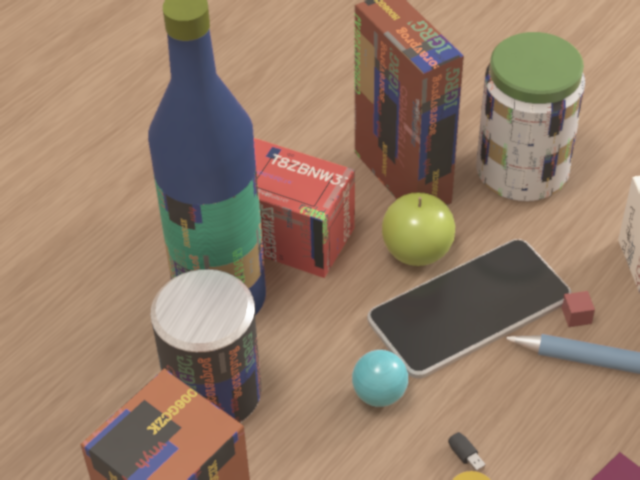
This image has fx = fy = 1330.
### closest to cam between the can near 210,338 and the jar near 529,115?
The can

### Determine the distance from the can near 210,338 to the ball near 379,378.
~0.140 metres

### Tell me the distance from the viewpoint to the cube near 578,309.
~1.057 metres

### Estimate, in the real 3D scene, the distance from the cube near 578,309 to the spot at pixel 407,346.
~0.139 metres

